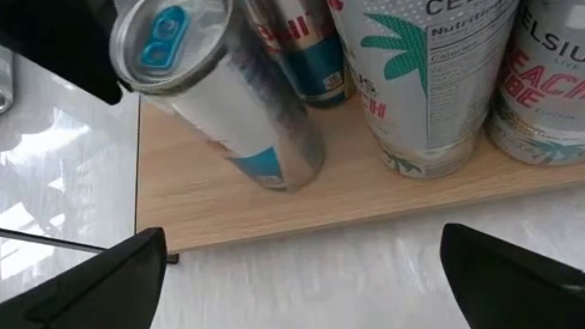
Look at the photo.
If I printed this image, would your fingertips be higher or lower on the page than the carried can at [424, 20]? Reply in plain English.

The fingertips are lower in the image.

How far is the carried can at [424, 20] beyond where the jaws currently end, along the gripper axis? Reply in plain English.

The fingertips would draw even with the carried can at [424, 20] after a forward move of 1.4 centimeters.

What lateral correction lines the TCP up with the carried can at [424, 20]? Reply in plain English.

The TCP must translate sideways to align with the carried can at [424, 20], by 3.1 centimeters to the right.

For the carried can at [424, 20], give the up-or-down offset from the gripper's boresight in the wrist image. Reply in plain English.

In gripper coordinates, the vertical delta from the gripper's pointing axis to the carried can at [424, 20] is 6.1 centimeters up.

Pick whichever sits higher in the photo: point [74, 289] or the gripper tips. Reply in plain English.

In the photo, the gripper tips appear higher than point [74, 289].

